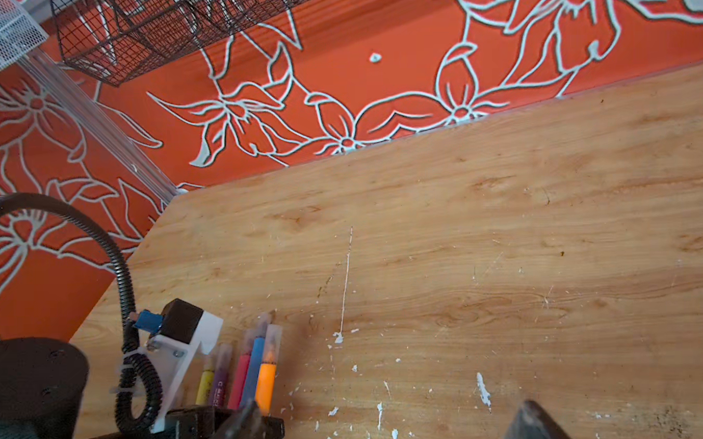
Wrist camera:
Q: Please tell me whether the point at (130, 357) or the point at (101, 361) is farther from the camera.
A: The point at (101, 361) is further.
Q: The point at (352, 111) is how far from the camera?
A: The depth is 668 millimeters.
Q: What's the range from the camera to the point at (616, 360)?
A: I'd estimate 275 millimeters.
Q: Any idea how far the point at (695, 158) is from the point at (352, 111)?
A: approx 512 millimeters
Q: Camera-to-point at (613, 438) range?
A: Maybe 246 millimeters.
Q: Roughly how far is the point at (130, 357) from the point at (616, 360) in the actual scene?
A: 390 millimeters or so.
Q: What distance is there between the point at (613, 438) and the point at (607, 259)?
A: They're about 158 millimeters apart.
